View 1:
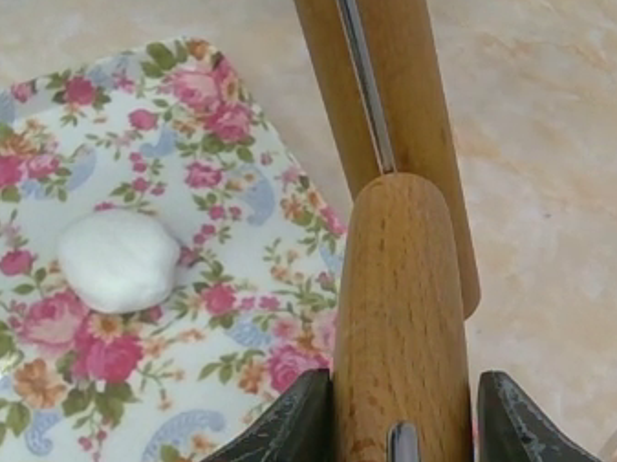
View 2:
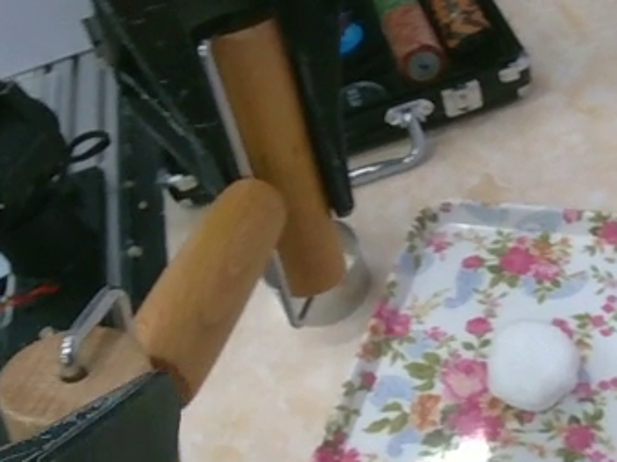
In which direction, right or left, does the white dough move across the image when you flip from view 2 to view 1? left
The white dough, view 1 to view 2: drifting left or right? right
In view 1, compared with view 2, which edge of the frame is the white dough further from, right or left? right
